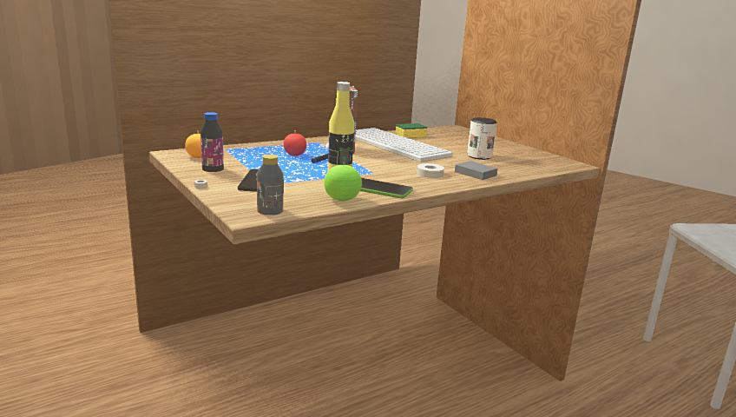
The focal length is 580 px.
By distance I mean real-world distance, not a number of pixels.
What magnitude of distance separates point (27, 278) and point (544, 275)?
2.023 metres

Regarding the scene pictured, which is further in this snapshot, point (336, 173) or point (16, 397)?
point (16, 397)

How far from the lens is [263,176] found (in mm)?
1129

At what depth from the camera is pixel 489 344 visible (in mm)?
2077

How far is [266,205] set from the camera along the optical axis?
3.765 feet

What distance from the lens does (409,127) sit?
1.869 m

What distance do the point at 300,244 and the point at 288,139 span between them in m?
0.793

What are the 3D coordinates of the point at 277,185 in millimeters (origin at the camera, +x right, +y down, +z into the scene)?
(-180, -46, 1140)

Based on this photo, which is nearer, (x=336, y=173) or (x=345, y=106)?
(x=336, y=173)

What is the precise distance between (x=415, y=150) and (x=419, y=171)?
19.1cm

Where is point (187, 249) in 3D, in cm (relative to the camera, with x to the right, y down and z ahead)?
(-63.6, 14.5, 202.1)

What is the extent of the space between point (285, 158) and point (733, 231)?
5.136ft

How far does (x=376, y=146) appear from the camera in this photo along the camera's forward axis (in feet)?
5.702

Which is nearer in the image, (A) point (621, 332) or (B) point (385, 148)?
(B) point (385, 148)

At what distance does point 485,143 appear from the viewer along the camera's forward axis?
1649 millimetres

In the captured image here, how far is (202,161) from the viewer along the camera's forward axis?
4.616 feet

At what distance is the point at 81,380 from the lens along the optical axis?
1.761m
